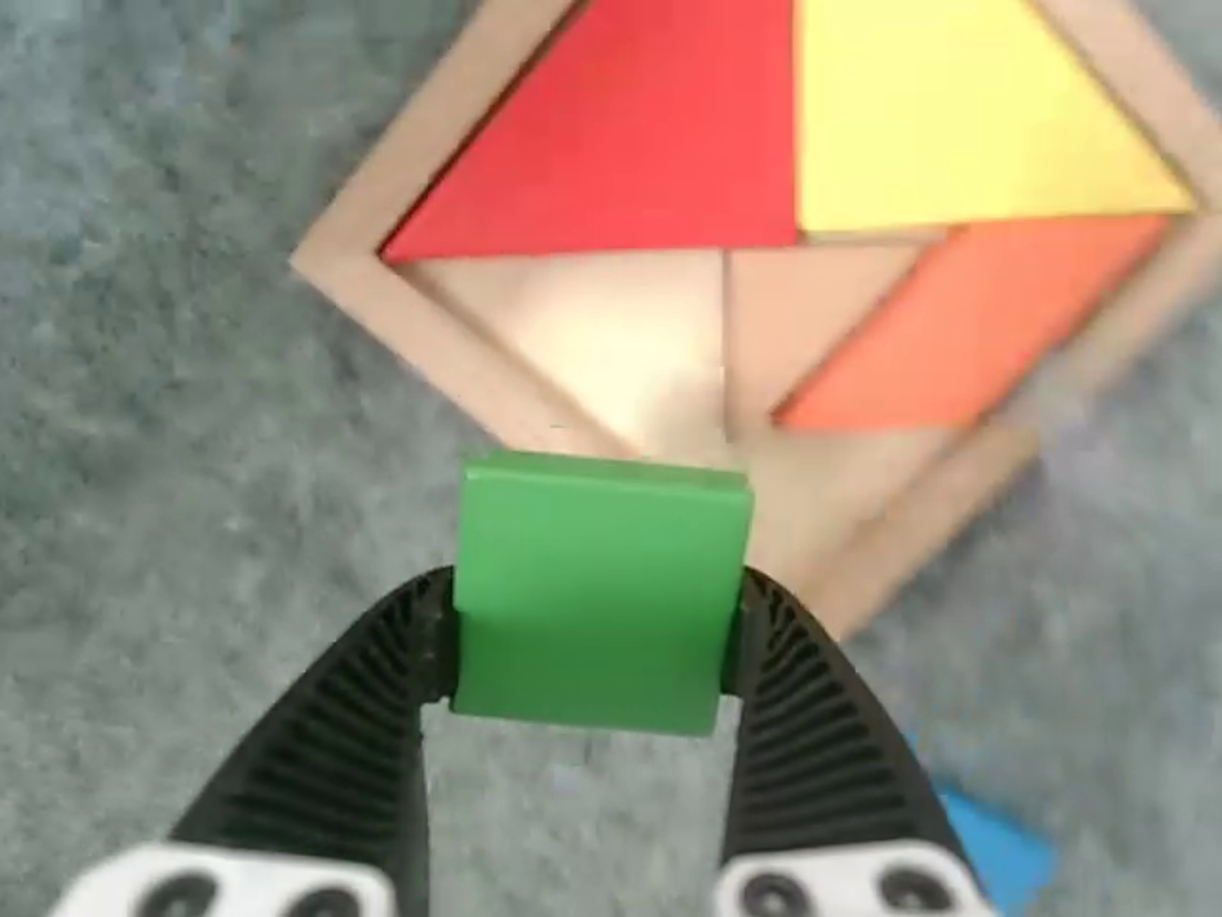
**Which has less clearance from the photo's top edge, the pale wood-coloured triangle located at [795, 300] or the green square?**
The pale wood-coloured triangle

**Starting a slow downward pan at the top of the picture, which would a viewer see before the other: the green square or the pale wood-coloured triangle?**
The pale wood-coloured triangle

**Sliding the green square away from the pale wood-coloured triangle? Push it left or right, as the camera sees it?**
Left

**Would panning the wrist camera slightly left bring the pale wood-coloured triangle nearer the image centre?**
No

